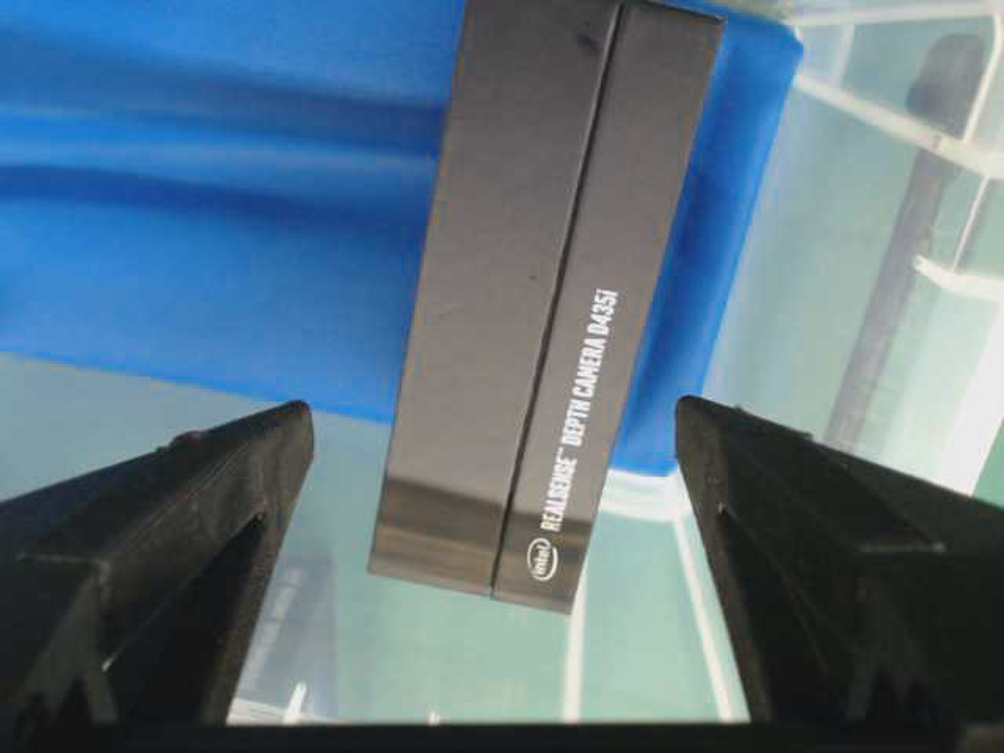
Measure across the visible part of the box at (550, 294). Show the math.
Real size ≈ 5.2 cm
Edges: (421, 269), (648, 314)
Apparent size = √((648 − 421)² + (314 − 269)²) = 231 px
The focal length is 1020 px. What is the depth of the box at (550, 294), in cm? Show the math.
Distance = focal length × real size / apparent size = 1020 × 5.2 / 231 = 23.0 cm
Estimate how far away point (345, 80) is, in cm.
29.4
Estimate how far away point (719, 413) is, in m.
0.140
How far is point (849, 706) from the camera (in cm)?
10.5
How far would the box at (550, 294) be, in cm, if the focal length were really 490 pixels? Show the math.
Distance = focal length × real size / apparent size = 490 × 5.2 / 231 = 11.0 cm
